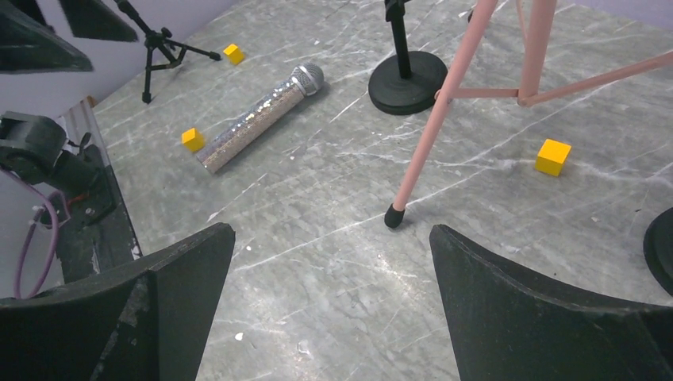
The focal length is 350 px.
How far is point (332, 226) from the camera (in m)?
0.422
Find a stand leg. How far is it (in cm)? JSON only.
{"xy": [407, 182], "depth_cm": 35.6}
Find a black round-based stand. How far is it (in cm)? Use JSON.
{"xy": [657, 242], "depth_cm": 30.0}
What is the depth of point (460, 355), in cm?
11.3
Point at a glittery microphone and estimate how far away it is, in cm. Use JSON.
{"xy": [302, 85], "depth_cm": 52.5}
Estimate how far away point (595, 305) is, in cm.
6.2
